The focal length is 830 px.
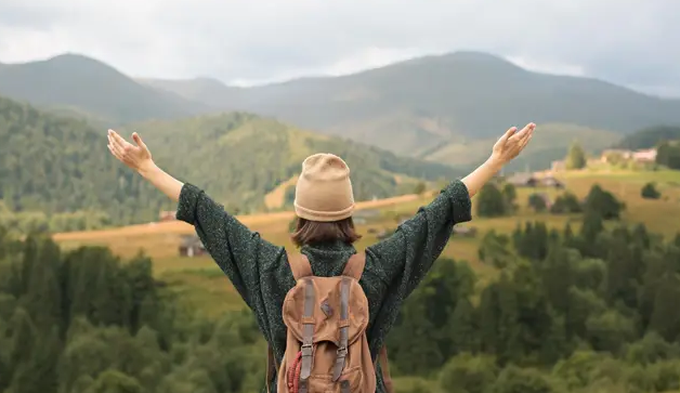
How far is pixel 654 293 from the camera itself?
188ft

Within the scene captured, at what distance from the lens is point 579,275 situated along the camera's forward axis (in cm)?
6053

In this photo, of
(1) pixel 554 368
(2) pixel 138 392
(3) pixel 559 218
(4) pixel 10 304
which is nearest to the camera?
(2) pixel 138 392

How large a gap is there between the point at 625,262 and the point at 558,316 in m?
12.3

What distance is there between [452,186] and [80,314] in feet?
183

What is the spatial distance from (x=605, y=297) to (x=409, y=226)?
198ft

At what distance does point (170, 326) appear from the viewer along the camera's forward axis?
176 ft

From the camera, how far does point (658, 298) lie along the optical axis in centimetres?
5573

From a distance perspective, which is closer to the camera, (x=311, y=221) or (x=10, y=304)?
(x=311, y=221)

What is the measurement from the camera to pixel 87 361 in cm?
4501

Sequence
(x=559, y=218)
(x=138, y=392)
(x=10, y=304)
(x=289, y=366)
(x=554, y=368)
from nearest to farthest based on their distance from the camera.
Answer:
(x=289, y=366)
(x=138, y=392)
(x=554, y=368)
(x=10, y=304)
(x=559, y=218)

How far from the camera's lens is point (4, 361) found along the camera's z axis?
151 ft

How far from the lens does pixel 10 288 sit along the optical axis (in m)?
58.0

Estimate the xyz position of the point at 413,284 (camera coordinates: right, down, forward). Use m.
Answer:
(0.26, 0.31, 2.97)

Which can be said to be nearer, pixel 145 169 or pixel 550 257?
pixel 145 169

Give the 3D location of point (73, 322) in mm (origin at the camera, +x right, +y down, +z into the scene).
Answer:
(-17481, 8228, 54246)

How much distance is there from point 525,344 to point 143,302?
83.8 ft

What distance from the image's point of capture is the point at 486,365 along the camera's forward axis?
40066mm

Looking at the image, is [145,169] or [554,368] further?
[554,368]

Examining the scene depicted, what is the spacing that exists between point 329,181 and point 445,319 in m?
50.6

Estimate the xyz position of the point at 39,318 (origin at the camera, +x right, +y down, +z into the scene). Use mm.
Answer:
(-19634, 7996, 54075)

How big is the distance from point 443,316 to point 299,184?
50686mm

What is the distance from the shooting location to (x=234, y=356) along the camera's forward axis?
44161 mm
